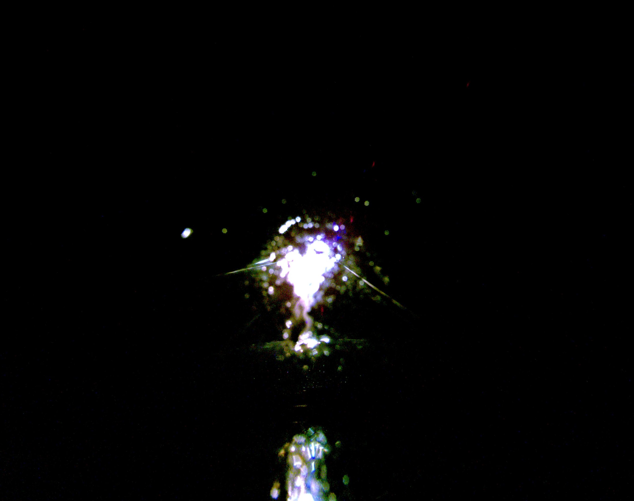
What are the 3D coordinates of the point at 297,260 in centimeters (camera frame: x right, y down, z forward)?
(-353, 164, 3427)

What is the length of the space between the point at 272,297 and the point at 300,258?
2635cm

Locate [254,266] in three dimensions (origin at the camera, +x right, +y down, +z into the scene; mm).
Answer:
(-7219, 1868, 25474)

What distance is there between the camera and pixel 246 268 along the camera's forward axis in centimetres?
2266

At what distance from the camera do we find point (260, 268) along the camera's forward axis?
23145 mm

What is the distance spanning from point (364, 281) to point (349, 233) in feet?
43.5

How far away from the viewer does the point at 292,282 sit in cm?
1210

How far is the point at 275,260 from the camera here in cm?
3743

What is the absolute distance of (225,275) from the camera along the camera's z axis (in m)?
17.7

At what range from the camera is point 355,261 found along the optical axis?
95.5 ft

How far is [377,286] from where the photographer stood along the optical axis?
31.5ft

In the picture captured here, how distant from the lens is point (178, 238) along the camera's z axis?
254ft

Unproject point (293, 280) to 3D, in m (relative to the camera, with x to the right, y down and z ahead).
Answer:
(-1.51, 1.68, 13.04)

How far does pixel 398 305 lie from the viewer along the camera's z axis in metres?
6.56
